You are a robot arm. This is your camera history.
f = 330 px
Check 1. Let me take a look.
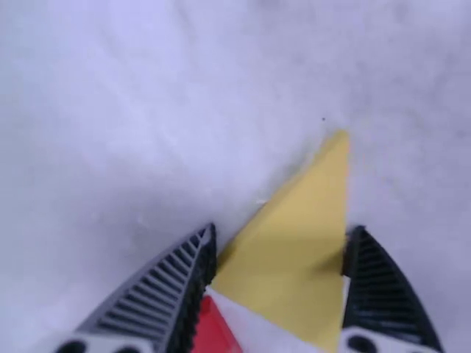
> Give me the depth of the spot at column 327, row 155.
3.9 inches
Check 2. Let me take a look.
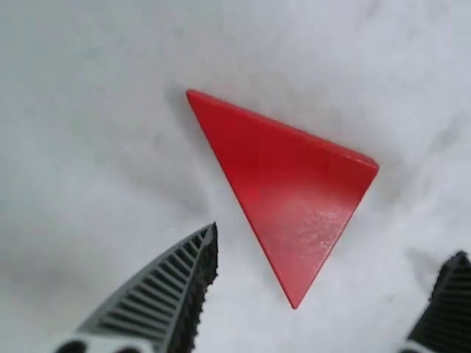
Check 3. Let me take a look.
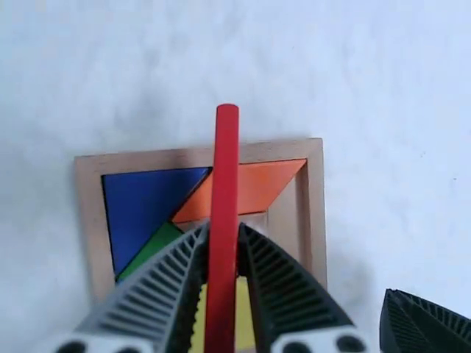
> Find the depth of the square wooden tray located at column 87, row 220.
6.0 inches
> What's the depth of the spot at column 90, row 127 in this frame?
6.1 inches
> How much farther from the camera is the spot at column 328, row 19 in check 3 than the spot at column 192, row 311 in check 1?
3.2 inches
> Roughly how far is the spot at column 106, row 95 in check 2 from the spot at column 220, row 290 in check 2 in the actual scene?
3.5 inches
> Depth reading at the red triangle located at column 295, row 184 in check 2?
4.4 inches
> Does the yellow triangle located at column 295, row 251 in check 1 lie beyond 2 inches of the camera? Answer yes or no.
yes
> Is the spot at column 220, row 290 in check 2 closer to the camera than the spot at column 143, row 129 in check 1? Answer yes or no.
no
